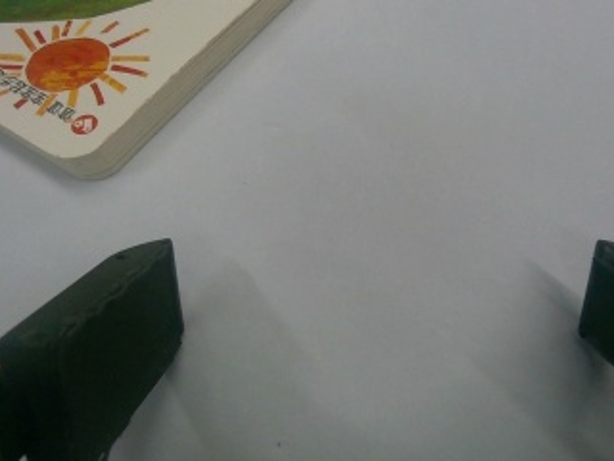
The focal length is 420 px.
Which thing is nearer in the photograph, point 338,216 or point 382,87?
point 338,216

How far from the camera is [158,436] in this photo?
91 mm

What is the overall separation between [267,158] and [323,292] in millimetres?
45

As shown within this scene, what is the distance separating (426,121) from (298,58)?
4.8cm

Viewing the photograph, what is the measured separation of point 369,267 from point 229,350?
3.9 cm

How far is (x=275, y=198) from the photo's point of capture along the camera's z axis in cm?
11.5

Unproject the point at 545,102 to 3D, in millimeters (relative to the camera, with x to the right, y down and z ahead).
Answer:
(75, -40, 125)

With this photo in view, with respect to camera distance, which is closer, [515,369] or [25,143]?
[515,369]

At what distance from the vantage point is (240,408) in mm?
92

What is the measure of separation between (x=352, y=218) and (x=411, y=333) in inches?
1.32

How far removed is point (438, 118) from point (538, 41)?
0.05 m

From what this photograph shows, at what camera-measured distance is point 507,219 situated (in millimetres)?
108

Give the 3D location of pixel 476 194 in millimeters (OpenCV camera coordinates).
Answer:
(47, -10, 112)

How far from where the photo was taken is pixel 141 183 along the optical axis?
4.71 inches

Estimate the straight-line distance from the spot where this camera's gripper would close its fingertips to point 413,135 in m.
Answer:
0.04

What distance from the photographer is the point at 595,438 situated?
8.4 cm

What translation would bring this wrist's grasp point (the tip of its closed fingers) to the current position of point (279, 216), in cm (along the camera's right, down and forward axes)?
(-2.6, -1.0, 0.1)

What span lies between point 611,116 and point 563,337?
0.07 m

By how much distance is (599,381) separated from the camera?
0.09m

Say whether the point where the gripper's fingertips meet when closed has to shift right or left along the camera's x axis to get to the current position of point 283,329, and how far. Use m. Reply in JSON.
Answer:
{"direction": "left", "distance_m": 0.024}

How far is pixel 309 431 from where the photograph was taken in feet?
0.29

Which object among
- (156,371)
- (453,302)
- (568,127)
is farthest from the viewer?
(568,127)

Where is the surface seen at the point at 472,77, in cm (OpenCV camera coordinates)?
(5.4, -5.0, 13.1)

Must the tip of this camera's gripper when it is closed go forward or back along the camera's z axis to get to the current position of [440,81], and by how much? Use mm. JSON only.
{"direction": "forward", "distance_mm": 21}

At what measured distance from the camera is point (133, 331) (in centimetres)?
7.0

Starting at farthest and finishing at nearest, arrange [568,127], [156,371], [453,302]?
[568,127]
[453,302]
[156,371]

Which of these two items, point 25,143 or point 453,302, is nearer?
point 453,302
